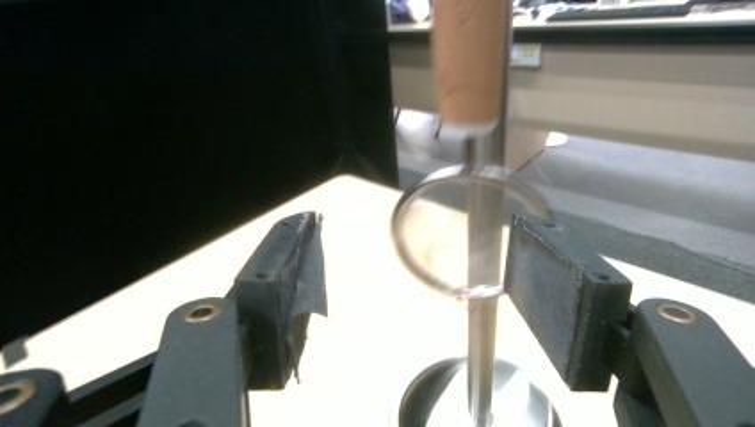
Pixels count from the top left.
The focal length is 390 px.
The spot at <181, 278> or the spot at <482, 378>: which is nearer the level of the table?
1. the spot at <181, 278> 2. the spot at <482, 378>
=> 1. the spot at <181, 278>
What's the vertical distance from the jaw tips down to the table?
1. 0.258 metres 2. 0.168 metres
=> 1. 0.258 metres
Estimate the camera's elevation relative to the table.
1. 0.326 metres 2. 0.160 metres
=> 1. 0.326 metres
